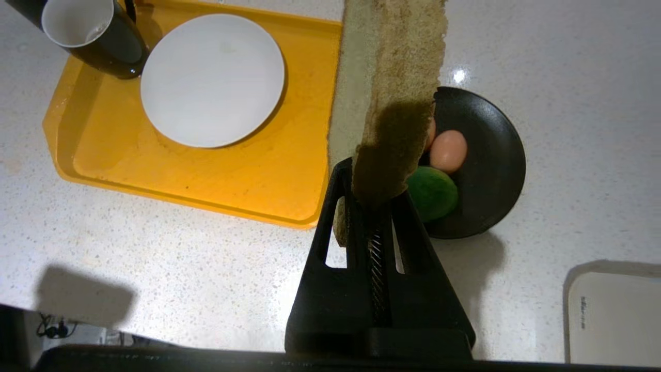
Is the spot at pixel (82, 109) farther from the camera than the spot at pixel (536, 344)? (yes/no)
Answer: yes
Has the spot at pixel (134, 106) got more than 30cm of space between it and the camera? (yes/no)
Answer: yes
What's the z-distance of the spot at pixel (556, 39) from the camera? Tell me briefly.
Answer: Estimated at 47.5cm.
